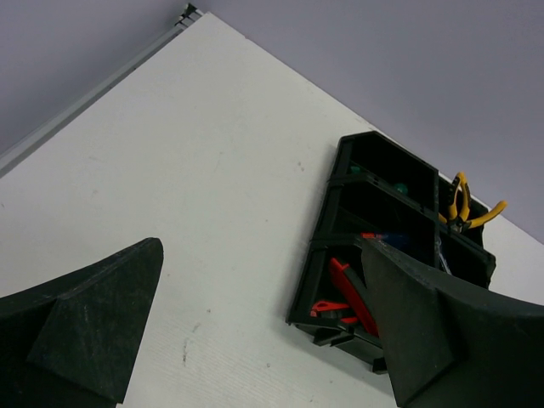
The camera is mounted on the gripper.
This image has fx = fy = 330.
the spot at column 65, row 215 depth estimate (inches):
14.0
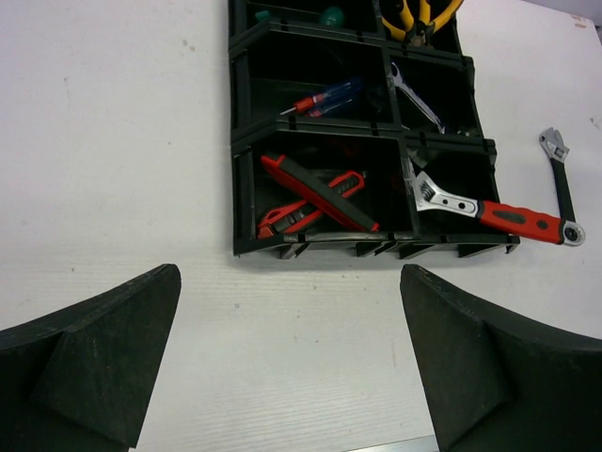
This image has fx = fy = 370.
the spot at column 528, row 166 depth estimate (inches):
21.9
